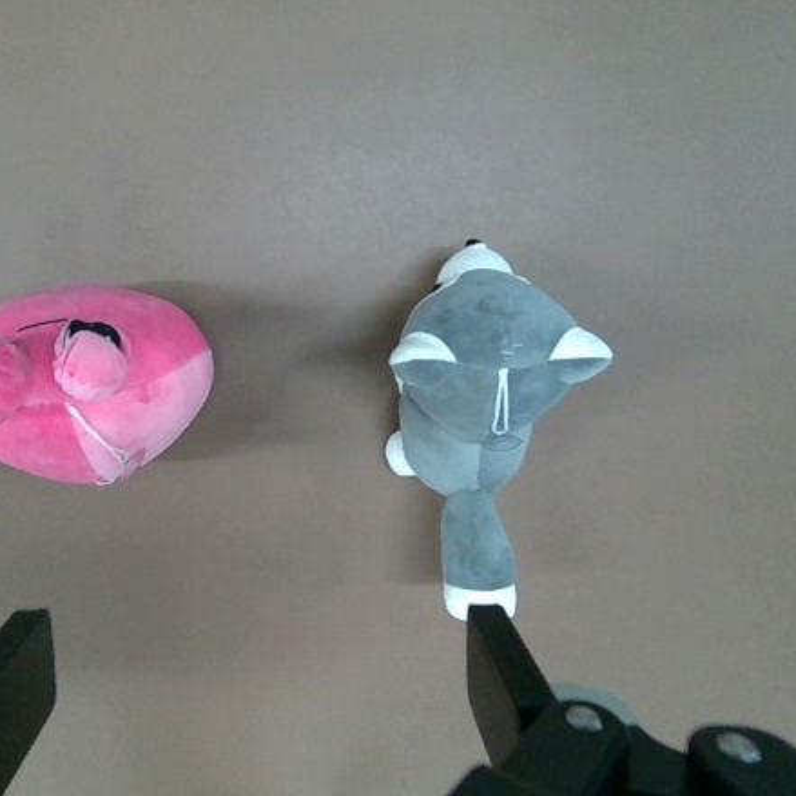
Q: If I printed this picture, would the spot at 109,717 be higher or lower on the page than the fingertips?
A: lower
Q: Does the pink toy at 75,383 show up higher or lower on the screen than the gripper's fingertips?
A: higher
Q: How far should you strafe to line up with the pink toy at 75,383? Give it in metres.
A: left: 0.121
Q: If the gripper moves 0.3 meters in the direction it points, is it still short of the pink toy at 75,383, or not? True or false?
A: false
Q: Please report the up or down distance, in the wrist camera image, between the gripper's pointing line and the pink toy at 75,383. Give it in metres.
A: up: 0.020
